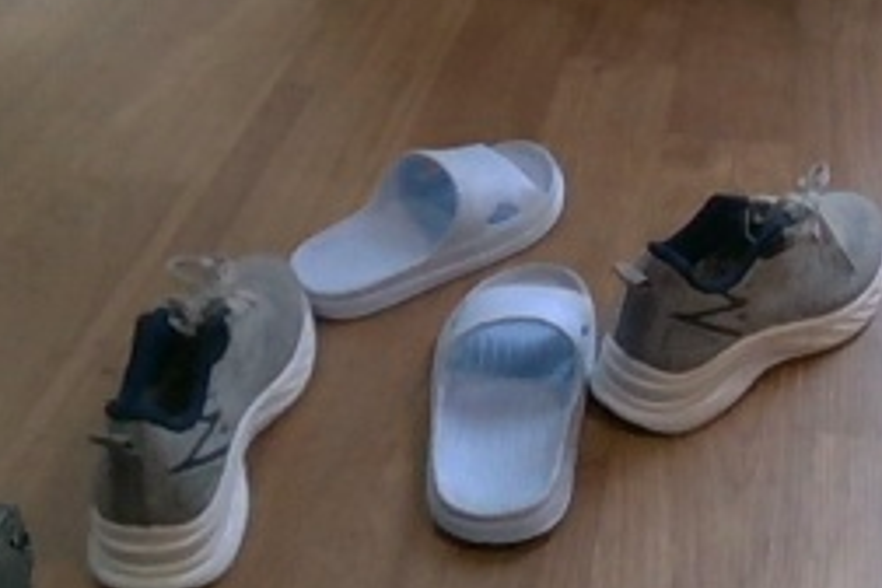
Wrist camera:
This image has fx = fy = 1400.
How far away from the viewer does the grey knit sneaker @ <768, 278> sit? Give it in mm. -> 839 mm
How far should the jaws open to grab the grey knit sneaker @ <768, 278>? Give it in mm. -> 102 mm
